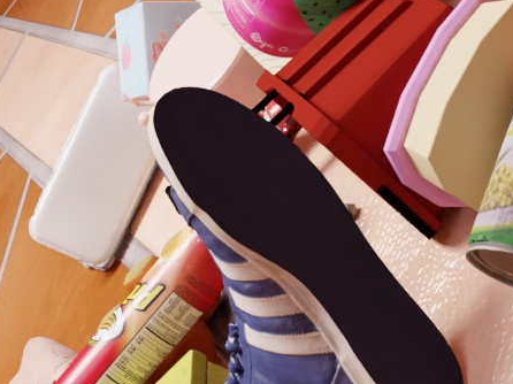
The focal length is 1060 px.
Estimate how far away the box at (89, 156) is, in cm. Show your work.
Opposite edges: (117, 68), (36, 242)
Actual size ≈ 20.7 cm
Apparent size = √((117 - 36)² + (242 - 68)²) = 192 px
Depth = focal length · actual size / apparent size = 1060 · 20.7 / 192 = 114.3 cm
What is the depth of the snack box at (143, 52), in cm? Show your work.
Opposite edges: (189, 0), (133, 102)
Actual size ≈ 11.8 cm
Apparent size = √((189 - 133)² + (102 - 0)²) = 116 px
Depth = focal length · actual size / apparent size = 1060 · 11.8 / 116 = 107.8 cm
